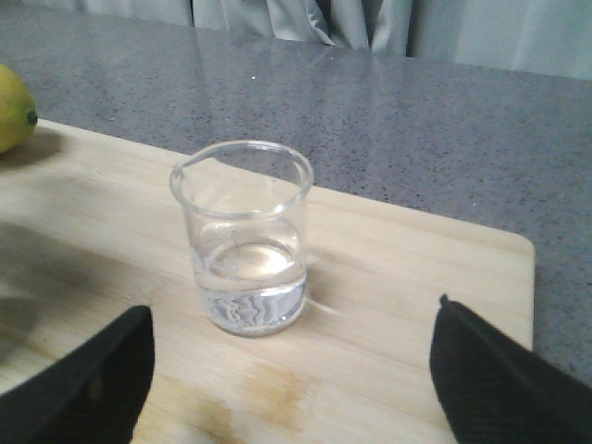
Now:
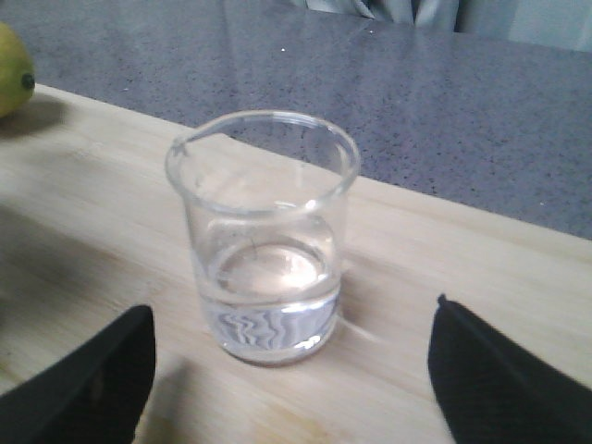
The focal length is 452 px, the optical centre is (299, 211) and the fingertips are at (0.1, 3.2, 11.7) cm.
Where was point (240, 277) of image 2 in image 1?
[229, 266]
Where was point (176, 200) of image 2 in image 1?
[170, 213]
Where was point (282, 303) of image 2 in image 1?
[261, 289]
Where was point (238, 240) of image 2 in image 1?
[224, 242]
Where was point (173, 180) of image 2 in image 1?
[176, 195]
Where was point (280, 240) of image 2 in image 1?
[257, 240]
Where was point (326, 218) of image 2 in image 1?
[291, 220]
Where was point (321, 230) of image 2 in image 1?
[288, 230]
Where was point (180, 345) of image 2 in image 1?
[182, 325]
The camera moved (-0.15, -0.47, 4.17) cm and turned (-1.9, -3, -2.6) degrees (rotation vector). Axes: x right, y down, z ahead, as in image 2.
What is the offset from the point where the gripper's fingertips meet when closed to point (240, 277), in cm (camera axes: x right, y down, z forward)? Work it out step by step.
In image 1: (229, 266)
Lens distortion: small
Corrected for the turn = (229, 266) rotated by (1.9, 3, 2.6) degrees = (251, 248)
Disparity in y = 248 - 277 = -29 px
Pixels from centre = 248 - 211 = 37 px
Depth = (focal length · move down - pixels from centre · move ahead) / disparity = (452 · (-0.47) - 37 · 4.17) / (-29) = (-212.44 - 154.29) / (-29) = -366.73 / (-29) = 12.6 cm
Right of the camera = (x - centre x) · depth / focal length = (240 - 299) · 12.6 / 452 = -1.6 cm
Down from the camera = (y - centre y) · depth / focal length = (277 - 211) · 12.6 / 452 = 1.8 cm
Offset = (right, down, depth) - fingertips = (-1.6, 1.8, 12.6) - (0.1, 3.2, 11.7) = (-1.7, -1.4, 0.9) cm
Between the fingers? maybe
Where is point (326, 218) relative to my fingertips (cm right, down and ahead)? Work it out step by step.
In image 1: (291, 220)
Lens distortion: small
Corrected for the turn = (291, 220) rotated by (1.9, 3, 2.6) degrees = (315, 205)
Disparity in y = 205 - 218 = -13 px
Pixels from centre = 205 - 211 = -6 px
Depth = (focal length · move down - pixels from centre · move ahead) / disparity = (452 · (-0.47) - (-6) · 4.17) / (-13) = (-212.44 - (-25.02)) / (-13) = -187.42 / (-13) = 14.4 cm
Right of the camera = (x - centre x) · depth / focal length = (326 - 299) · 14.4 / 452 = 0.9 cm
Down from the camera = (y - centre y) · depth / focal length = (218 - 211) · 14.4 / 452 = 0.2 cm
Offset = (right, down, depth) - fingertips = (0.9, 0.2, 14.4) - (0.1, 3.2, 11.7) = (0.8, -3.0, 2.7) cm
Between the fingers? no
